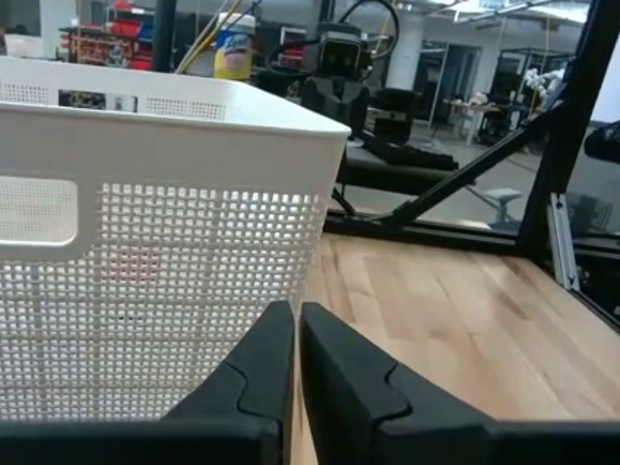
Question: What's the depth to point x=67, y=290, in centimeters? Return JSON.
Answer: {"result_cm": 14}

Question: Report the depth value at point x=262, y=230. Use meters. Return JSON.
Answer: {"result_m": 0.16}

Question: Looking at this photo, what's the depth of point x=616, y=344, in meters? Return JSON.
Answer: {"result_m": 0.56}

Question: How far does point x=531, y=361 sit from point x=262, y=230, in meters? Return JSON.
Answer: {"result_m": 0.43}

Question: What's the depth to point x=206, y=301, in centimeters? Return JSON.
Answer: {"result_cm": 16}

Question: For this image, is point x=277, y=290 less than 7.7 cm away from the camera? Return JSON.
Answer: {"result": false}

